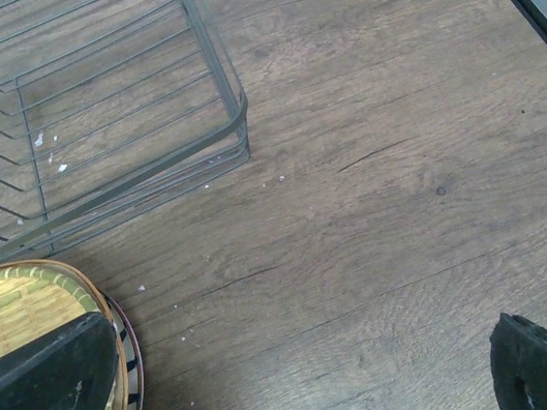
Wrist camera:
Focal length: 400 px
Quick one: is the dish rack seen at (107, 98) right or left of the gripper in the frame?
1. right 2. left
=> 2. left
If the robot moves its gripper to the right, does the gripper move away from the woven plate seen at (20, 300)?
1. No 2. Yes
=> 2. Yes
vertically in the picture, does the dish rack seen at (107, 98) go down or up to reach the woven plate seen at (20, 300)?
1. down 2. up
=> 1. down
